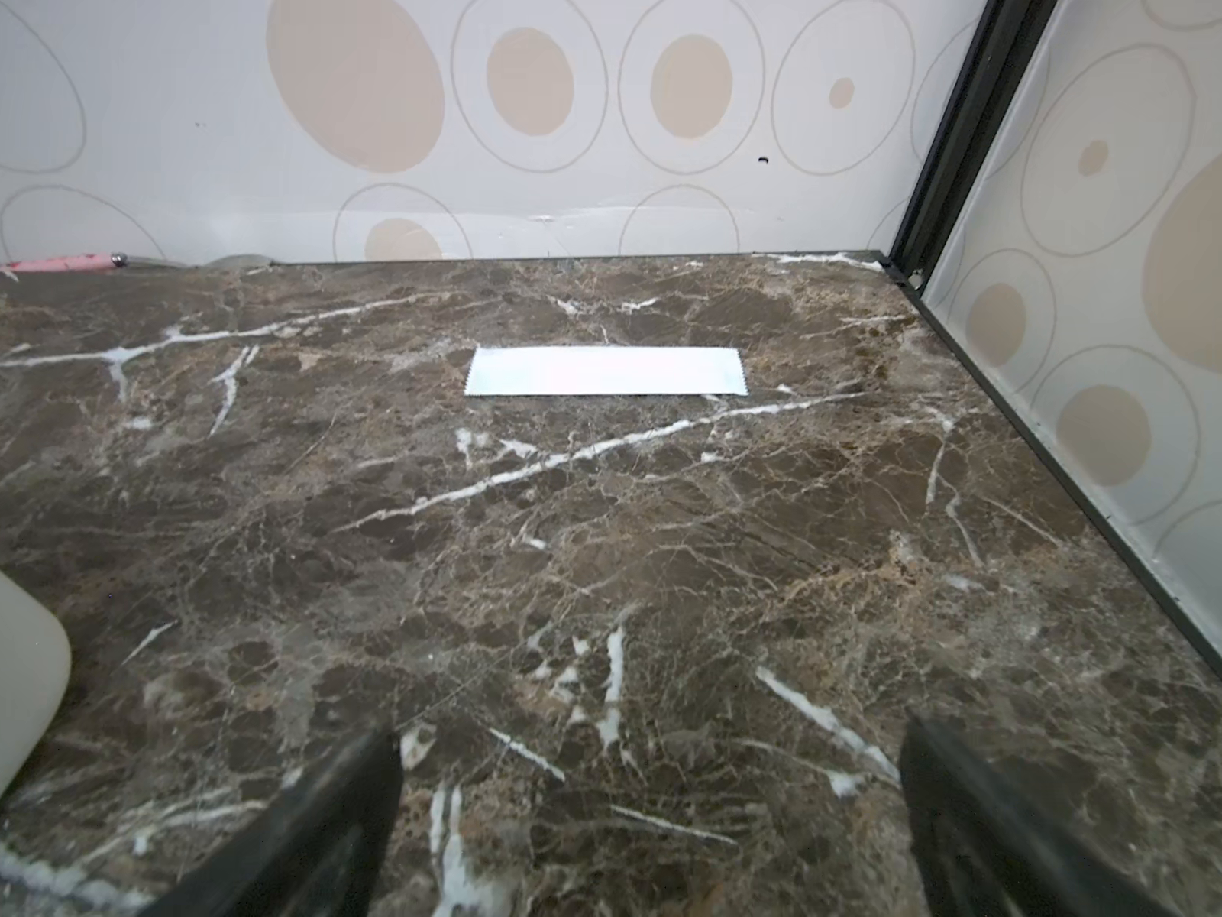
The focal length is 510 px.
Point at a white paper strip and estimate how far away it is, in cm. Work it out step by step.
Pixel: (509, 371)
Endpoints: (469, 371), (742, 371)
Size in the image = 742 - 469 = 273 px
Actual size ≈ 15.9 cm
Depth = focal length * actual size / size in the image = 510 * 15.9 / 273 = 29.7 cm
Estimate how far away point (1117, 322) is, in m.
0.30
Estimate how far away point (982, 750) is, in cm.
17.7
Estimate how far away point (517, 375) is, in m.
0.29
